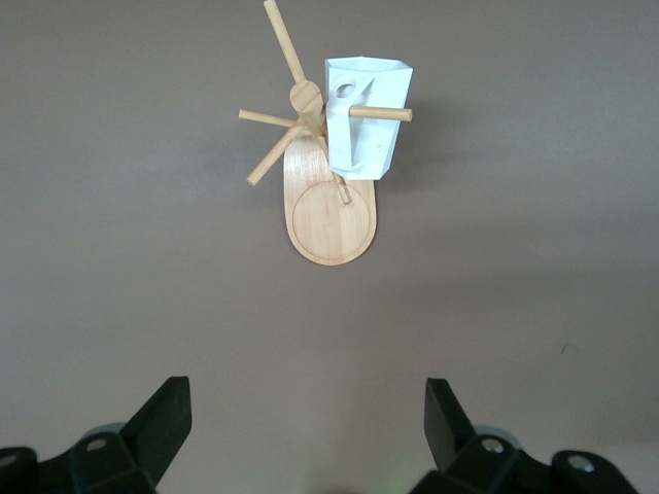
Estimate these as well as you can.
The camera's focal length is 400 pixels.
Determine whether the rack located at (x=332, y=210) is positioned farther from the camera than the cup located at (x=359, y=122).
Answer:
yes
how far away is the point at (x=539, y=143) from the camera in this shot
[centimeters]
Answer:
about 58.7 centimeters
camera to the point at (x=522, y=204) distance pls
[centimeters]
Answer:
about 60.2 centimeters
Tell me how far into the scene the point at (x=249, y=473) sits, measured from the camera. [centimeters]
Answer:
about 69.3 centimeters
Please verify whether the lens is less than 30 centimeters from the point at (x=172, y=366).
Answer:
no
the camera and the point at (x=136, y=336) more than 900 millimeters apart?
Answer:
no
